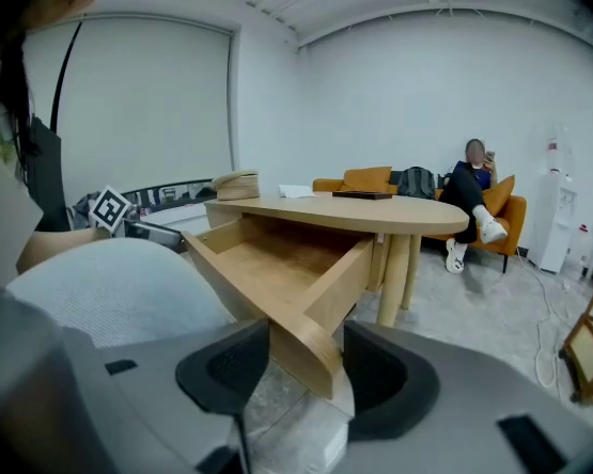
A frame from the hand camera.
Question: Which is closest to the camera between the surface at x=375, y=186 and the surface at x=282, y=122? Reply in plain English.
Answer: The surface at x=375, y=186 is closer.

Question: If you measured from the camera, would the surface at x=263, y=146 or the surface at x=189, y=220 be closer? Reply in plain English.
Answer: The surface at x=189, y=220 sits closer.

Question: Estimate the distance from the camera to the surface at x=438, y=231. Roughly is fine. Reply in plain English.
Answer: It's roughly 16 cm from the lens.

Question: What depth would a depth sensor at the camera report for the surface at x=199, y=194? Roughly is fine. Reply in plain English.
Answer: The surface at x=199, y=194 sits about 155 cm away.

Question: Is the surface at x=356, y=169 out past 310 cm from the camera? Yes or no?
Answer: No.

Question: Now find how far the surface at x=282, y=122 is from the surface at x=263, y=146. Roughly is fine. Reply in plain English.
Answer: approx 46 cm

